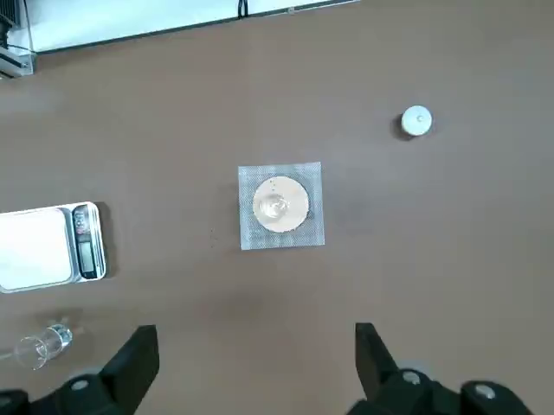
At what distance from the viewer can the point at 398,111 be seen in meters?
0.618

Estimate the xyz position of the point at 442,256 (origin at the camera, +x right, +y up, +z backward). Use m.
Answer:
(0.304, -0.088, -0.615)

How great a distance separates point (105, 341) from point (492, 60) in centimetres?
90.1

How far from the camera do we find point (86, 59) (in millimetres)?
645

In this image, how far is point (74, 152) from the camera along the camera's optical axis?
64.5 cm

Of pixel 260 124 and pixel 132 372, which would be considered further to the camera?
pixel 260 124

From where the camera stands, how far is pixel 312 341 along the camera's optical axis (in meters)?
0.628

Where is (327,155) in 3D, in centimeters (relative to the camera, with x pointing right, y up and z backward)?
(9.2, 10.0, -62.4)

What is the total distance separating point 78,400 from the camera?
89mm

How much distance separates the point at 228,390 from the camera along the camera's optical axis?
636 mm

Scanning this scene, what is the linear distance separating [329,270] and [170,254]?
30.3cm

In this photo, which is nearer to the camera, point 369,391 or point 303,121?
point 369,391

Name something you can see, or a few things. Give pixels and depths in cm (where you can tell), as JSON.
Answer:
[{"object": "balance", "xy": [48, 246], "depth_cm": 61.2}, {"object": "beaker", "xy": [38, 345]}]

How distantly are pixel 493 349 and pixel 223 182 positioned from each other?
58.8 centimetres

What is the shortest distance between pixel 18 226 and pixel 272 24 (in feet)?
1.980

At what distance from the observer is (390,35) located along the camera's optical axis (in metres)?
0.618

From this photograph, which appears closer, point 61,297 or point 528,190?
point 528,190

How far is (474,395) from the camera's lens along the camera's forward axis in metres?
0.089
